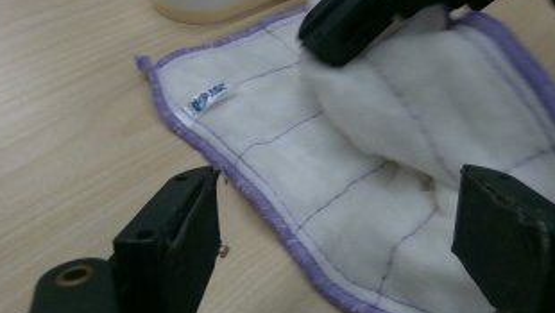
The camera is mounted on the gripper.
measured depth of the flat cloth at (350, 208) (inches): 6.9
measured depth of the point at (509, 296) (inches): 2.9
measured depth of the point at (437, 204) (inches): 6.9
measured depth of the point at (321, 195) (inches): 7.0
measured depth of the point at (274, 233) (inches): 6.6
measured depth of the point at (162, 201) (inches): 3.3
